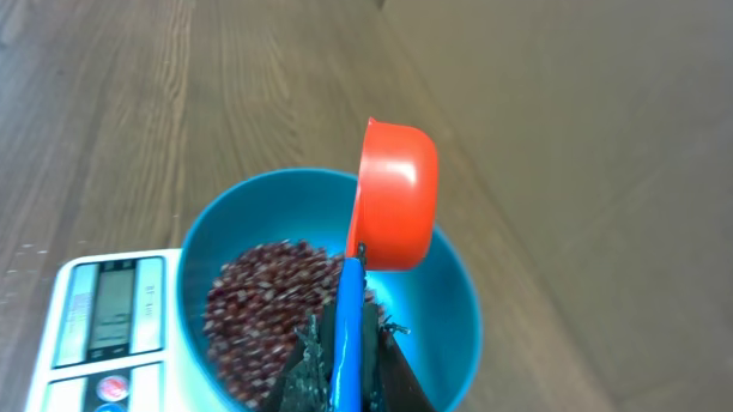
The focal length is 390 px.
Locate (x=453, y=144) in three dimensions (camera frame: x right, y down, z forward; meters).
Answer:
(0.128, -0.091, 0.576)

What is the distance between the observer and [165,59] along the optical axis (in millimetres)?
454

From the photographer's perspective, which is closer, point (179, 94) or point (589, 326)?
point (589, 326)

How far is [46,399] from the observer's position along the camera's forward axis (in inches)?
7.86

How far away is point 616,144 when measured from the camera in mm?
371

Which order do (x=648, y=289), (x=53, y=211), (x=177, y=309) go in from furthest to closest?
1. (x=648, y=289)
2. (x=53, y=211)
3. (x=177, y=309)

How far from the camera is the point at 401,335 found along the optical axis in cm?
26.7

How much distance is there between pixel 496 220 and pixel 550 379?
0.631 feet

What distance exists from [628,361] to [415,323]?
0.753 ft

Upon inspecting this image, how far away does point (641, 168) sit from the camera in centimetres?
35.0

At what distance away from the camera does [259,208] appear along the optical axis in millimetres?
250

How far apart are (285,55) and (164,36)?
6.33 inches

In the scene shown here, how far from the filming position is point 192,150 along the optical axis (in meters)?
0.373

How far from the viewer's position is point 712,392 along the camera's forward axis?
0.976ft

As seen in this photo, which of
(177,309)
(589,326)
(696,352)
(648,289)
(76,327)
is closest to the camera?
(177,309)

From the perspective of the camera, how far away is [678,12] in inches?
13.01

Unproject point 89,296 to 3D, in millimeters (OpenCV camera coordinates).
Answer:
(-173, 56, 238)

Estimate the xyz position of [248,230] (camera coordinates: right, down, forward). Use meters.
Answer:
(-0.077, 0.016, 0.252)

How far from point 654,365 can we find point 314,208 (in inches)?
12.48

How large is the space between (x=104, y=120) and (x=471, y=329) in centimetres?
36.6

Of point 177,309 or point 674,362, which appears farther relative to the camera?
point 674,362

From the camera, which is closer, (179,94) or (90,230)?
(90,230)

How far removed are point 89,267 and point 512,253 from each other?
0.405 metres
